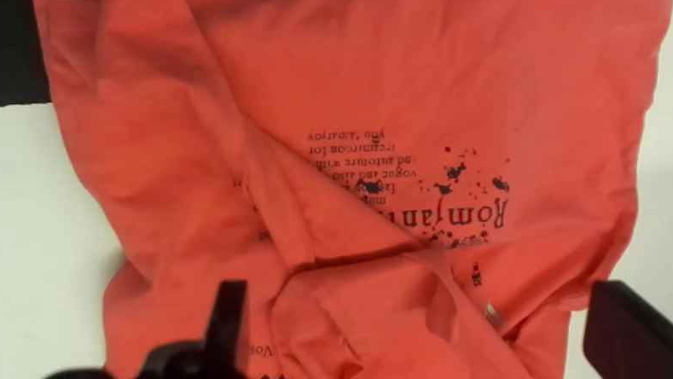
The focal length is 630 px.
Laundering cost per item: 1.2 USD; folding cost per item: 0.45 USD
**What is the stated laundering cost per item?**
1.2 USD

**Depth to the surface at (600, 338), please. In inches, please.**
6.1

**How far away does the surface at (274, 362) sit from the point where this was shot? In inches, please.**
17.5

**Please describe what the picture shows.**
A rumpled red garment with dark, upside-down printed lettering lies on a white surface, with dark gripper parts visible along the lower edge.

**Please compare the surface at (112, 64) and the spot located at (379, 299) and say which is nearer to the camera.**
surface at (112, 64)

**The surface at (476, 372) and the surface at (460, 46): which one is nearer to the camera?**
surface at (460, 46)

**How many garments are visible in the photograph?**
There is one garment visible.

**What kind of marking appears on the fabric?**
Dark printed text and splatter-like specks

